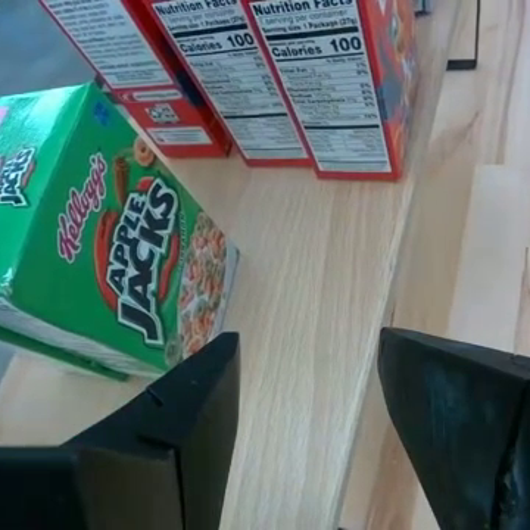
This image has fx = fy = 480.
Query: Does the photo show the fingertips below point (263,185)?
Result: Yes.
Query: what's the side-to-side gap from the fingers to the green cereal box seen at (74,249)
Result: Left: 0.073 metres.
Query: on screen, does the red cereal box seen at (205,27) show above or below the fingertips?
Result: Above.
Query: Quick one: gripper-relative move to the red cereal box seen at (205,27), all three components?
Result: Left: 0.034 metres, up: 0.081 metres, forward: 0.114 metres.
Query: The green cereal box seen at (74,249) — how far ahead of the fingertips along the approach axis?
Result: 0.053 metres.
